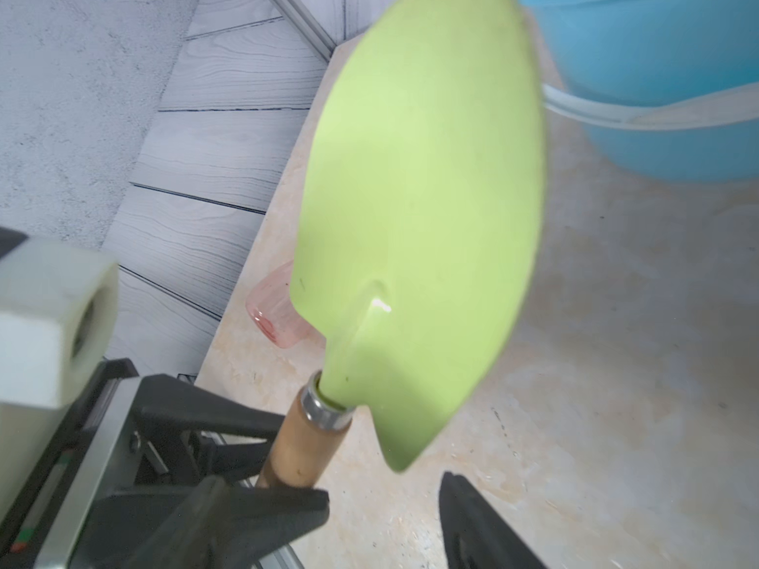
What advance is still needed to bring the fingertips level with the light-blue bucket located at (682,61)? No need to be exact. Answer in a sentence.
Answer: The fingertips would draw level with the light-blue bucket located at (682,61) after a forward move of 0.09 m.
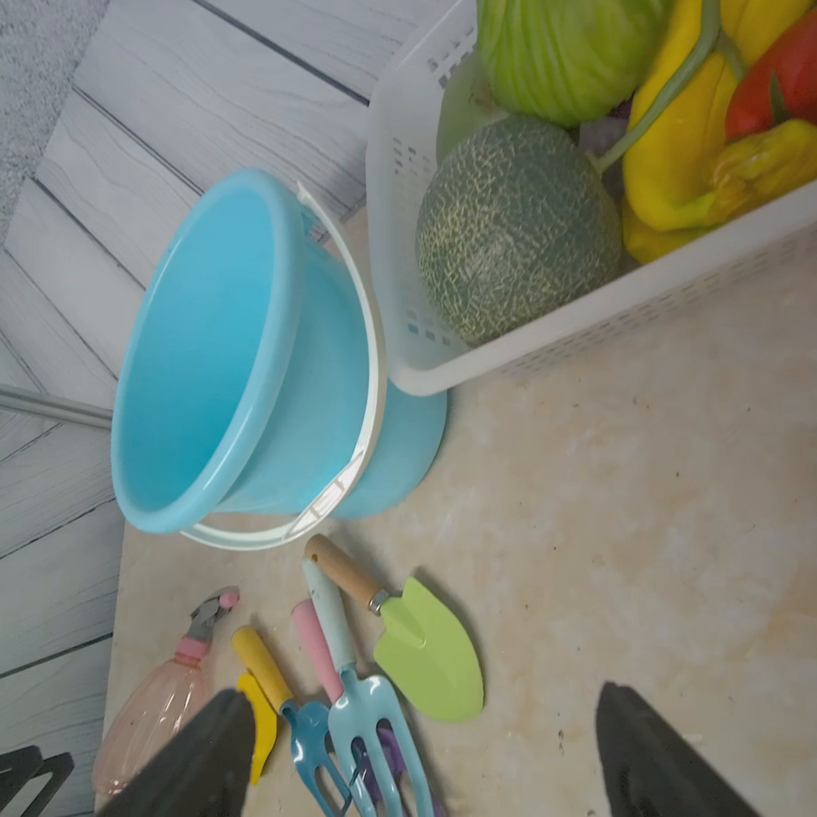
What advance is still needed to bring the fingertips level with the cabbage located at (564,52)? No need to be exact. Answer in a sentence.
Answer: The fingertips would draw level with the cabbage located at (564,52) after a forward move of 0.20 m.
